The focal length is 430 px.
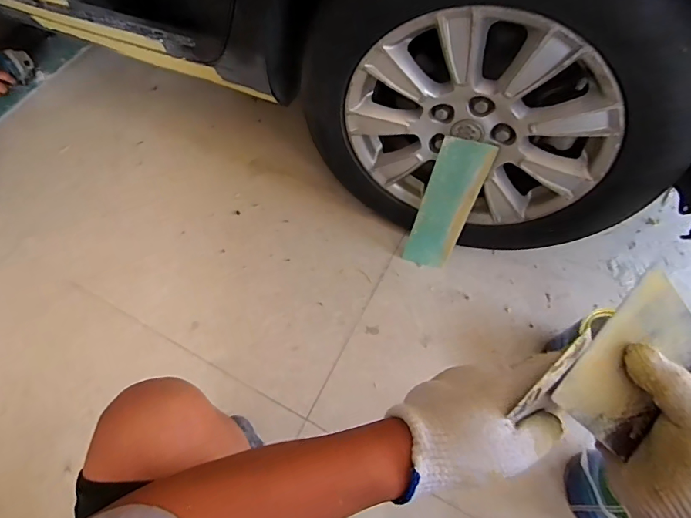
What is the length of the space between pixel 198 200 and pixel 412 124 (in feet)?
1.916

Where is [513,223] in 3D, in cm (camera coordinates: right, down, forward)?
(34.8, -7.5, 94.7)

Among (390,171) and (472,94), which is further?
(390,171)

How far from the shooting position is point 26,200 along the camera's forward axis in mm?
1052

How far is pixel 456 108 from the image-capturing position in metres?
0.795

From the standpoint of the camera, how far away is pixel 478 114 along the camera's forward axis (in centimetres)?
78.9

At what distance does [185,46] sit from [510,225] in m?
0.778

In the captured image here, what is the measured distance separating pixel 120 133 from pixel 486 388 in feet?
4.067

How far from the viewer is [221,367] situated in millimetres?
892

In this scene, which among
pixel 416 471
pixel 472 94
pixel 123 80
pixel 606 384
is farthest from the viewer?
pixel 123 80

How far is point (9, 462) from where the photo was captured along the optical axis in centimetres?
76.9

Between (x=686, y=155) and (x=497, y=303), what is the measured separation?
455 millimetres

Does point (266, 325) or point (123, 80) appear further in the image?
point (123, 80)

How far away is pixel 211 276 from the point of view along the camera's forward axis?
992mm

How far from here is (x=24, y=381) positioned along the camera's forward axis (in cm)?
83.5

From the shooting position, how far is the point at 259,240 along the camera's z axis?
3.447ft

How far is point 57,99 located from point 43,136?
0.497 feet

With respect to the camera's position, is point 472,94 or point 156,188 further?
point 156,188

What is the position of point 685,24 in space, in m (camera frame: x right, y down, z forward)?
(0.417, -0.290, 0.577)

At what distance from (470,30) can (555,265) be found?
665mm

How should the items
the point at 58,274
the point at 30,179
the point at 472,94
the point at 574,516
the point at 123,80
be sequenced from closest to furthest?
the point at 472,94 → the point at 574,516 → the point at 58,274 → the point at 30,179 → the point at 123,80

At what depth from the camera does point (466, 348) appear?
990 mm

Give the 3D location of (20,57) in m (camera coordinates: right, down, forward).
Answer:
(-0.898, -0.557, 1.121)
